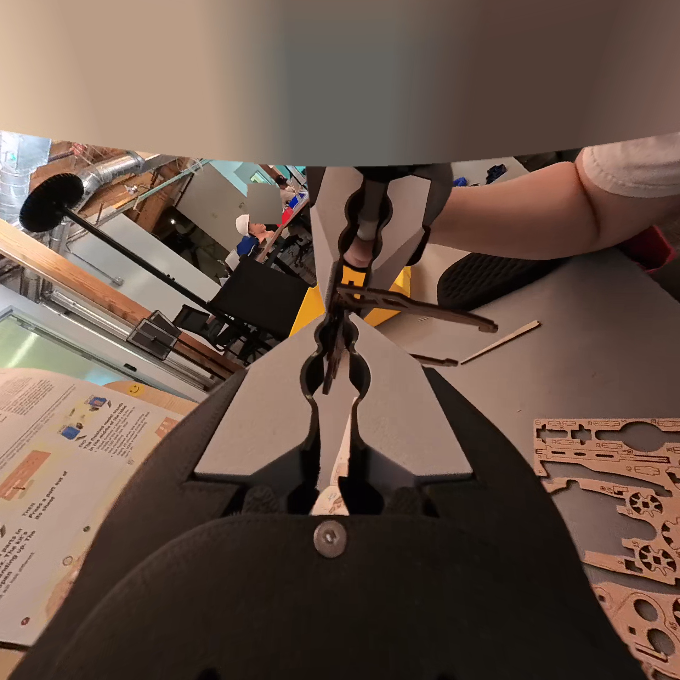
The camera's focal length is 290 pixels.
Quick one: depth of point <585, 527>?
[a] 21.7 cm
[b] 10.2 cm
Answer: a
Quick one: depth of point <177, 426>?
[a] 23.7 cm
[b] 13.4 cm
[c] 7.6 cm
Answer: c
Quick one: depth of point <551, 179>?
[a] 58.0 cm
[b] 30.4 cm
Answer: b
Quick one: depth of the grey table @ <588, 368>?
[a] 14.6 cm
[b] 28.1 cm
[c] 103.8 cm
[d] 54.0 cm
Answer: b
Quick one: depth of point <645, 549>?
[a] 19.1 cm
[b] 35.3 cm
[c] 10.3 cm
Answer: a
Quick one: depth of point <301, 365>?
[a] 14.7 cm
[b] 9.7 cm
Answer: b
